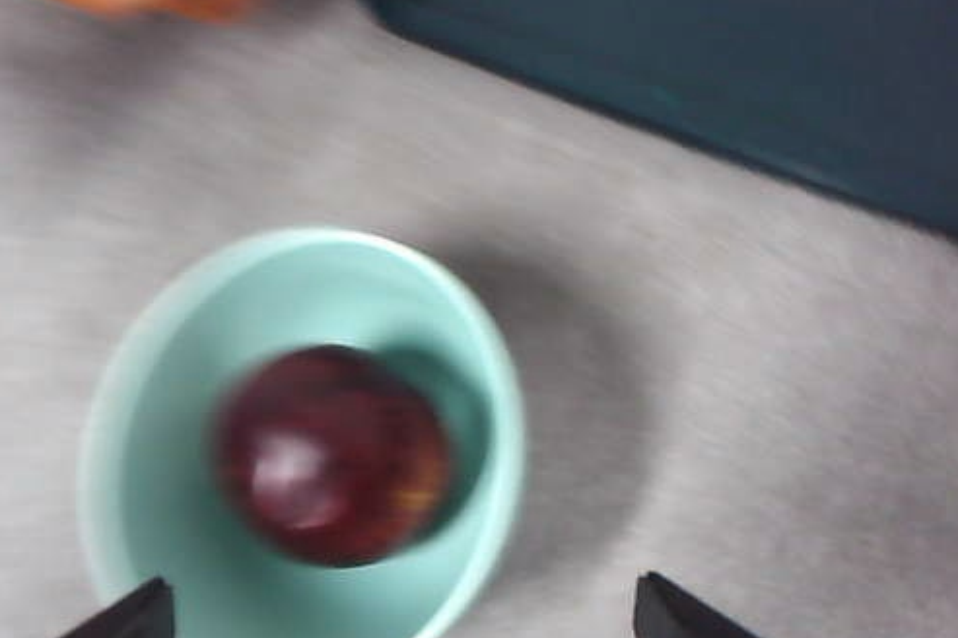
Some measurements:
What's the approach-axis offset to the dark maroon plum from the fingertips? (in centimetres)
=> About 9.4 centimetres
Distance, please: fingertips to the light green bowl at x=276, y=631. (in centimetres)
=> About 12.6 centimetres
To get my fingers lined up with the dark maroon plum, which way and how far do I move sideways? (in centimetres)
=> Left by 1.8 centimetres
